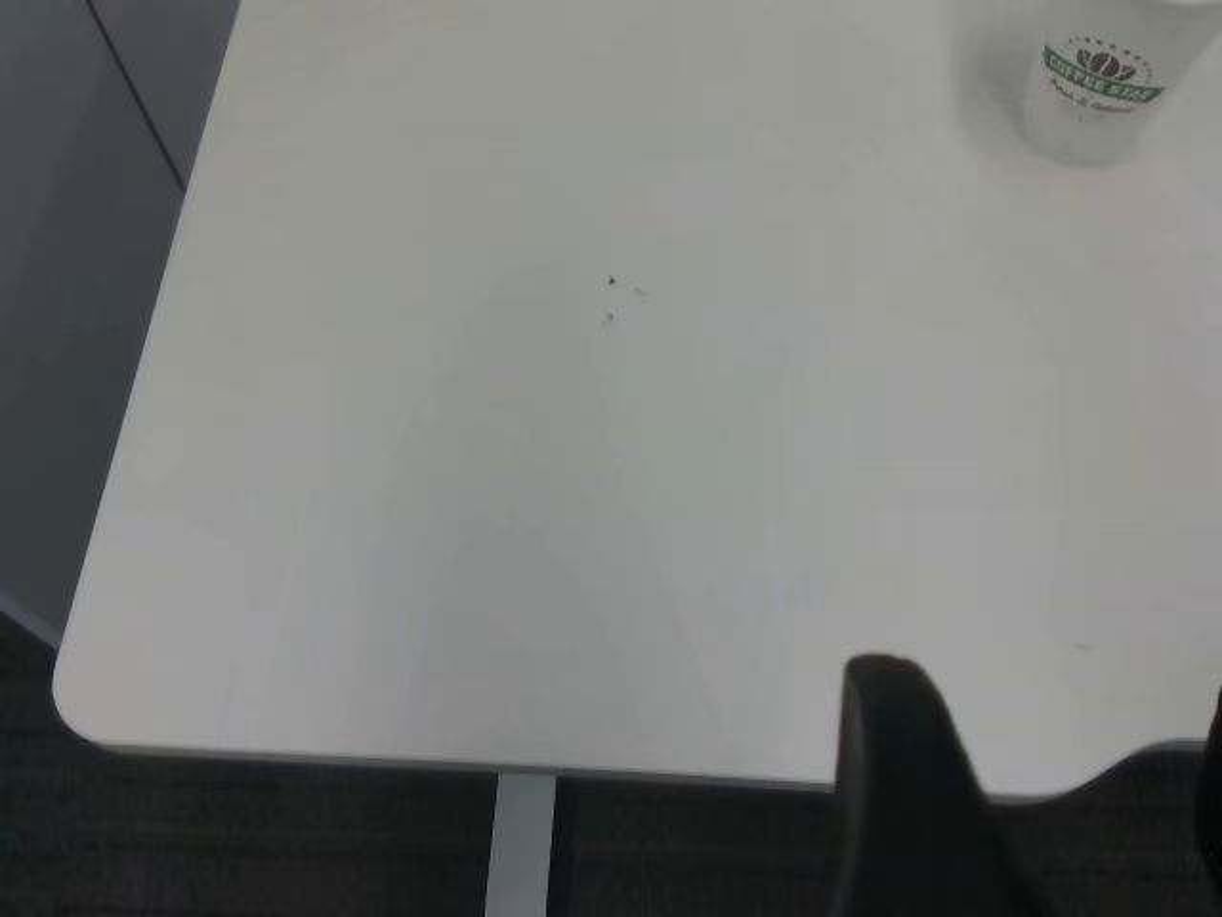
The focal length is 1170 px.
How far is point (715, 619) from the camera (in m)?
0.492
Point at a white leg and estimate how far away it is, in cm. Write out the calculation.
Pixel: (520, 860)
Endpoints: (491, 844), (549, 848)
Size in pixels = √((549 − 491)² + (848 − 844)²) = 58 px
Physical size ≈ 5.7 cm
Depth = focal length × physical size ÷ size in pixels = 1170 × 5.7 ÷ 58 = 115.0 cm
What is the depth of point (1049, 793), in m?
0.461
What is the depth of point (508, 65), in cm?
62.6
